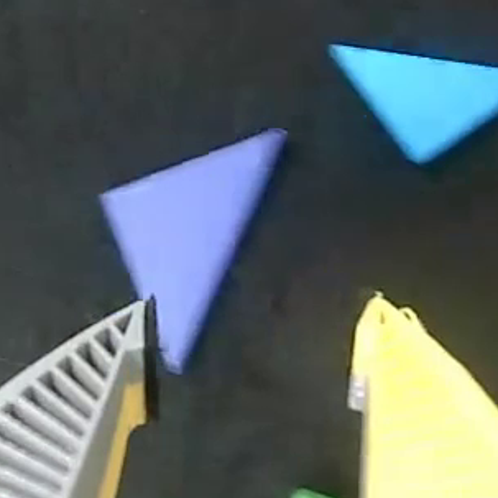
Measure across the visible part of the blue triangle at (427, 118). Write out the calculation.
True span ≈ 2.4 cm
Endpoints: (421, 162), (437, 59)
Span in pixels = √((437 − 421)² + (162 − 59)²) = 104 px
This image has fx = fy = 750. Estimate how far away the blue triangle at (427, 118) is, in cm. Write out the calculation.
Distance from the camera = focal length × true span / span in pixels = 750 × 2.4 / 104 = 17.3 cm
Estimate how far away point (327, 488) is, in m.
0.188
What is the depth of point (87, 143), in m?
0.193
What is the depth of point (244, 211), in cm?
18.2
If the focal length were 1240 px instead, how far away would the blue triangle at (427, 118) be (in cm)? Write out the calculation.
Distance from the camera = focal length × true span / span in pixels = 1240 × 2.4 / 104 = 28.6 cm
